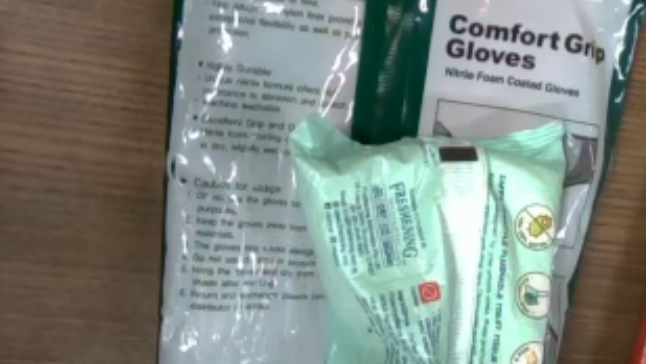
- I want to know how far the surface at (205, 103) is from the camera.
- 7.9 in
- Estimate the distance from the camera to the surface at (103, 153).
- 8.8 in
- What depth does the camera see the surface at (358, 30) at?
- 7.8 in
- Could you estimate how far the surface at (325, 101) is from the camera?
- 7.9 in
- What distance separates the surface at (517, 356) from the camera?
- 7.0 in
